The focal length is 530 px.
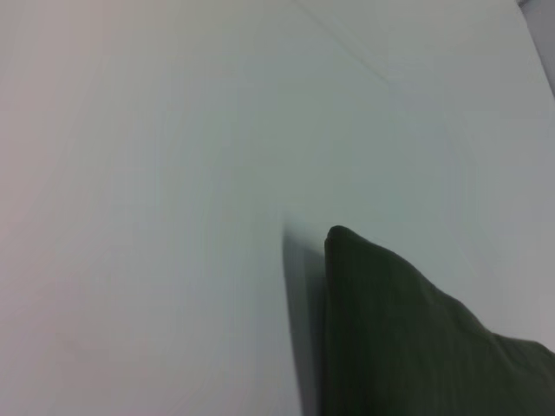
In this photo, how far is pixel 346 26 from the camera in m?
0.365

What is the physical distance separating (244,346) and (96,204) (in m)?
0.070

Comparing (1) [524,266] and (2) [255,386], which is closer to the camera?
(2) [255,386]

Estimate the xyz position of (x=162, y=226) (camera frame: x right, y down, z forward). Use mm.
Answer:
(-37, 5, 180)

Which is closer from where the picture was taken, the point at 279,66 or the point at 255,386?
the point at 255,386

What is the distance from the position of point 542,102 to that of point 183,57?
76.1 cm

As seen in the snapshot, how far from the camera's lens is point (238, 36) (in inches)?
10.26

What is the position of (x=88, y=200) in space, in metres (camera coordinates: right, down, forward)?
(-0.056, -0.003, 0.163)

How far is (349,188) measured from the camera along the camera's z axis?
284mm

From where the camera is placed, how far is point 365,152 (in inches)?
12.38

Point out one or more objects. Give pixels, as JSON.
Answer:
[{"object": "shirt", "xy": [408, 339]}]

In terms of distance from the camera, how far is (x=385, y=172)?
1.063 ft

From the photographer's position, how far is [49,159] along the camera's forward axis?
15.9cm

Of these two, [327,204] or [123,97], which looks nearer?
[123,97]

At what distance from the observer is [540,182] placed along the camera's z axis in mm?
612

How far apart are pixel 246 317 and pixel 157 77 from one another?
9.9cm

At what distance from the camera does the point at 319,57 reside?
31.7cm

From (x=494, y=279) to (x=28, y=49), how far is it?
0.341 m
